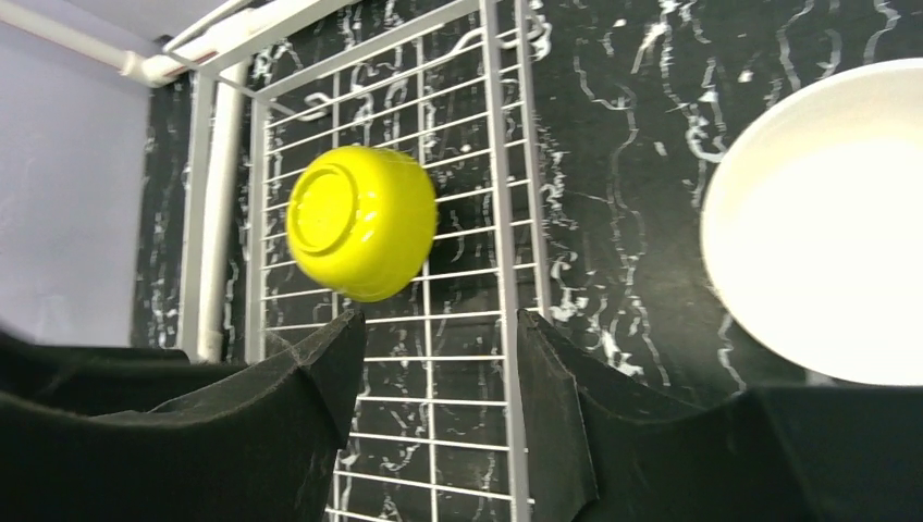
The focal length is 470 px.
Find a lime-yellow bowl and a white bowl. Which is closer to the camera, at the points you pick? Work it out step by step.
Lime-yellow bowl: pixel (360, 218), depth ≈ 29.0 cm
White bowl: pixel (812, 214), depth ≈ 18.1 cm
Compare the depths: 18.1 < 29.0
Closer to the camera: white bowl
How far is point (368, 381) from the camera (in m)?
0.388
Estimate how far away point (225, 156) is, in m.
0.499
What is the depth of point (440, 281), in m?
0.364
